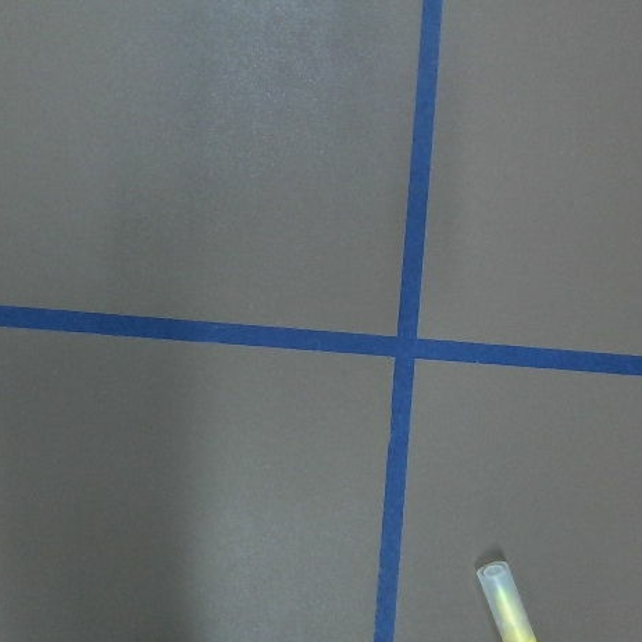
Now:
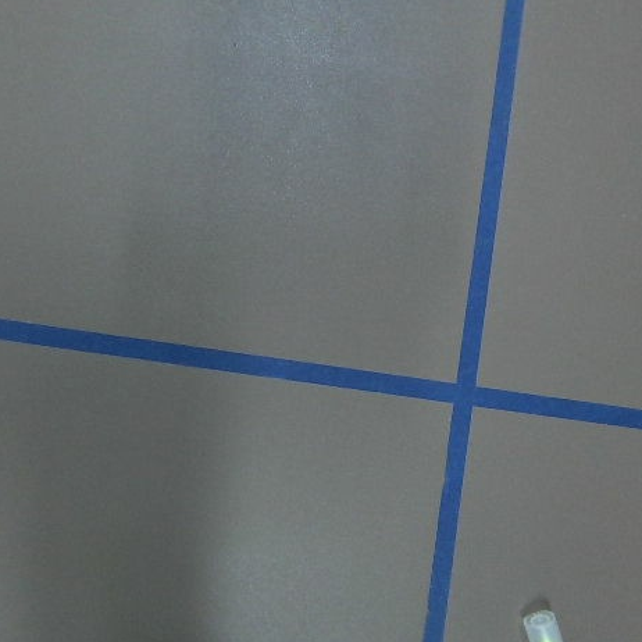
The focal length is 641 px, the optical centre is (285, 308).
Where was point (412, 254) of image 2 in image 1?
[344, 206]
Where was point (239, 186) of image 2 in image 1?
[159, 144]
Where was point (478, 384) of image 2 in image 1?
[419, 335]
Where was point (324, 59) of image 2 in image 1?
[240, 4]
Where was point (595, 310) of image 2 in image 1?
[535, 253]
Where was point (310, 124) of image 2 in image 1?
[230, 74]
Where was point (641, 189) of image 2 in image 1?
[577, 125]
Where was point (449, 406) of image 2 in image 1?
[391, 360]
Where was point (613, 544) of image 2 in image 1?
[564, 489]
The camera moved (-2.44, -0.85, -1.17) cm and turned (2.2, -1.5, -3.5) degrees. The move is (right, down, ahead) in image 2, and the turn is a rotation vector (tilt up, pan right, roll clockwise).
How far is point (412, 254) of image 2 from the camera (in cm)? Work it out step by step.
In image 1: (344, 206)
Lens distortion: small
Without the rotation = (344, 206) rotated by (-2.2, 1.5, 3.5) degrees = (366, 235)
Parallax in x = 366 − 412 = -46 px
Pixels from centre = 366 − 285 = 81 px
Depth = (focal length × move right − pixels from centre × move ahead) ÷ parallax = (641 × (-2.44) − 81 × (-1.17)) ÷ (-46) = (-1564.04 − (-94.77)) ÷ (-46) = -1469.27 ÷ (-46) = 31.9 cm
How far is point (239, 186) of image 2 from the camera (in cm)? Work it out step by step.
In image 1: (159, 144)
Lens distortion: small
Without the rotation = (159, 144) rotated by (-2.2, 1.5, 3.5) degrees = (187, 164)
Parallax in x = 187 − 239 = -52 px
Pixels from centre = 187 − 285 = -98 px
Depth = (focal length × move right − pixels from centre × move ahead) ÷ parallax = (641 × (-2.44) − (-98) × (-1.17)) ÷ (-52) = (-1564.04 − 114.66) ÷ (-52) = -1678.7 ÷ (-52) = 32.3 cm
